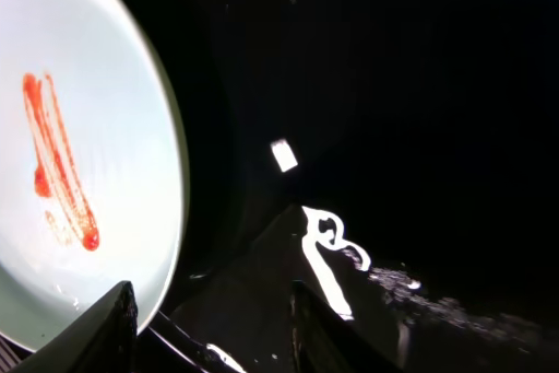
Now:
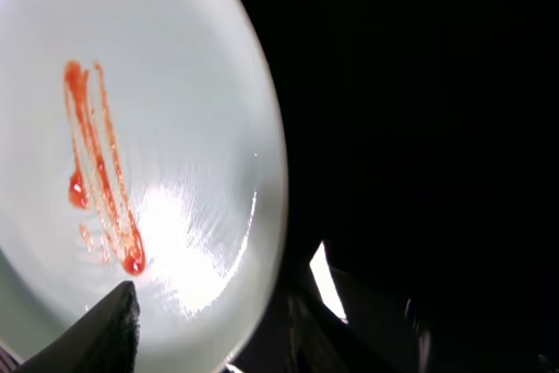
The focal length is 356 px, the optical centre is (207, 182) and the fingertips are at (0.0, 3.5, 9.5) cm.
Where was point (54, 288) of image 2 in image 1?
[30, 271]
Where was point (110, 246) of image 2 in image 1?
[71, 227]
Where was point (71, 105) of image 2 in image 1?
[30, 110]
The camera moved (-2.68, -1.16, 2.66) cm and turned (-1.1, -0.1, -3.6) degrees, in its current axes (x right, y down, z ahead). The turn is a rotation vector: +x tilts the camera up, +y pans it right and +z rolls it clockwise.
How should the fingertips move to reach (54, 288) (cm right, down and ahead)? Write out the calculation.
In image 1: (30, 271)
Lens distortion: small
Without the rotation = (30, 271) rotated by (1.1, 0.1, 3.6) degrees = (27, 253)
Disparity in y = 253 - 288 = -35 px
Pixels from centre = 253 - 182 = 71 px
Depth = (focal length * move down - pixels from centre * move ahead) / disparity = (356 * (-1.16) - 71 * 2.66) / (-35) = (-412.96 - 188.86) / (-35) = -601.82 / (-35) = 17.2 cm
Right of the camera = (x - centre x) * depth / focal length = (54 - 207) * 17.2 / 356 = -7.4 cm
Down from the camera = (y - centre y) * depth / focal length = (288 - 182) * 17.2 / 356 = 5.1 cm
From the fingertips = (right, down, depth) - fingertips = (-7.4, 5.1, 17.2) - (0.0, 3.5, 9.5) = (-7.4, 1.6, 7.7) cm
Would the fingertips close on that exact spot? no
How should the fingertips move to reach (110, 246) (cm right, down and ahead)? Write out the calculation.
In image 1: (71, 227)
Lens distortion: small
Without the rotation = (71, 227) rotated by (1.1, 0.1, 3.6) degrees = (70, 211)
Disparity in x = 70 - 110 = -40 px
Pixels from centre = 70 - 207 = -137 px
Depth = (focal length * move right - pixels from centre * move ahead) / disparity = (356 * (-2.68) - (-137) * 2.66) / (-40) = (-954.08 - (-364.42)) / (-40) = -589.66 / (-40) = 14.7 cm
Right of the camera = (x - centre x) * depth / focal length = (110 - 207) * 14.7 / 356 = -4.0 cm
Down from the camera = (y - centre y) * depth / focal length = (246 - 182) * 14.7 / 356 = 2.6 cm
From the fingertips = (right, down, depth) - fingertips = (-4.0, 2.6, 14.7) - (0.0, 3.5, 9.5) = (-4.0, -0.9, 5.2) cm
Would the fingertips close on that exact spot? no
